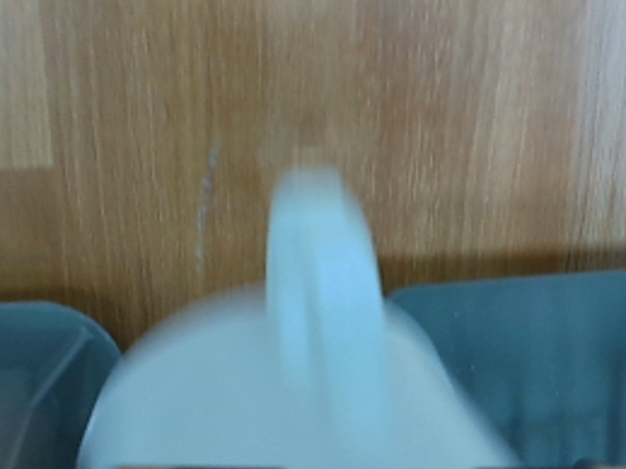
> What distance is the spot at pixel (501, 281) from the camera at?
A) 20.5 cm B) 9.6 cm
A)
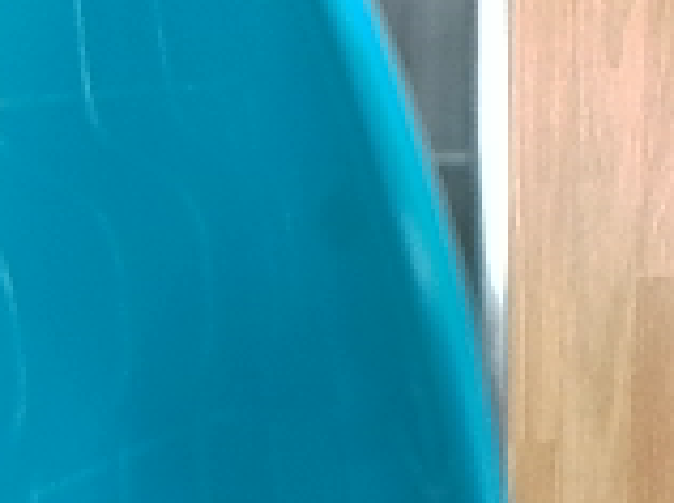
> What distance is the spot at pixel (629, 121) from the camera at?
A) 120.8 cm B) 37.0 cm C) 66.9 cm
B)
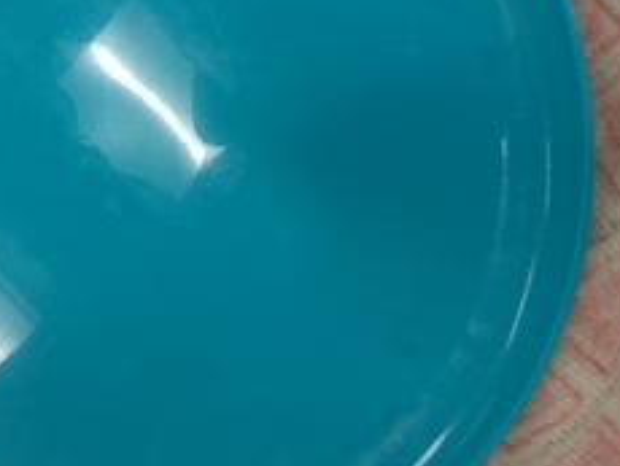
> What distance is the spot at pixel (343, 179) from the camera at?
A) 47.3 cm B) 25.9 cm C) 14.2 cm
C)
